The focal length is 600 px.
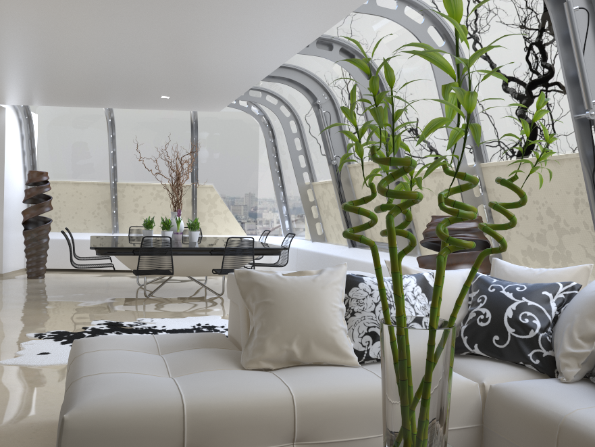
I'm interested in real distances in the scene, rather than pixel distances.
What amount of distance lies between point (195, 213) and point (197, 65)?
5.28 meters

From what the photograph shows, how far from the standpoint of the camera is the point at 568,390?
260 centimetres

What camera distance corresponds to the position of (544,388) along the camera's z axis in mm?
2635

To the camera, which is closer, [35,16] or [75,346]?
[75,346]

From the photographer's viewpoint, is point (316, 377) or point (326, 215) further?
point (326, 215)

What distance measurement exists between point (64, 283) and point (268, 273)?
7.43 meters

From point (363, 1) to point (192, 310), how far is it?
421cm

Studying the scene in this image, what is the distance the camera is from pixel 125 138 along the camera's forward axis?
37.2 feet

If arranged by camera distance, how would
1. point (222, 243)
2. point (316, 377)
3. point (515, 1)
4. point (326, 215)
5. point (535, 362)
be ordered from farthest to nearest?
point (326, 215) > point (222, 243) > point (515, 1) > point (535, 362) > point (316, 377)

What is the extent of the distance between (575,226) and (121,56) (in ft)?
16.0

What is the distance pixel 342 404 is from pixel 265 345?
498 millimetres

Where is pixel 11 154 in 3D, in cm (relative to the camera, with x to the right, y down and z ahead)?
(-505, -122, 1050)

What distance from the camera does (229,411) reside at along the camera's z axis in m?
2.42

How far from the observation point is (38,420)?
343 centimetres

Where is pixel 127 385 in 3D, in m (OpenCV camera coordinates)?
(-0.71, 0.67, 2.50)

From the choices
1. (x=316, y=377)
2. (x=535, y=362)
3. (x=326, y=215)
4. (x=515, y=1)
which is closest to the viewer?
(x=316, y=377)

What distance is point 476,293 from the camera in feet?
10.8

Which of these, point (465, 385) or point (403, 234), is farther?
point (465, 385)

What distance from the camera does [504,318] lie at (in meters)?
3.08

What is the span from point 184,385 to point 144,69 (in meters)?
5.46

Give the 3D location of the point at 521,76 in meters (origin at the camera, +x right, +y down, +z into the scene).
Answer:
(1.88, -1.23, 5.03)

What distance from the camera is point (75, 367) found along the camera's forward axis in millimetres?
2878

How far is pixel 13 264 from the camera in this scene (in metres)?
10.7
